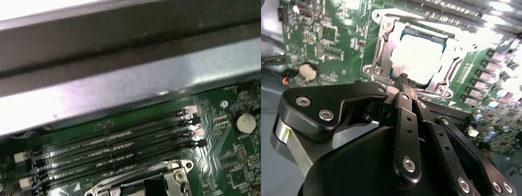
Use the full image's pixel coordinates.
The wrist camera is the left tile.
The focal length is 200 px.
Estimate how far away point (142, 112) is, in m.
0.186
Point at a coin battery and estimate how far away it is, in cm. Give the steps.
Pixel: (244, 123)
Edges: (234, 123), (256, 123)
Apparent size = 256 − 234 = 22 px
True size ≈ 2.2 cm
Depth = focal length × true size / apparent size = 200 × 2.2 / 22 = 20.0 cm
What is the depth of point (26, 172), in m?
0.156
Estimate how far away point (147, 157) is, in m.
0.182
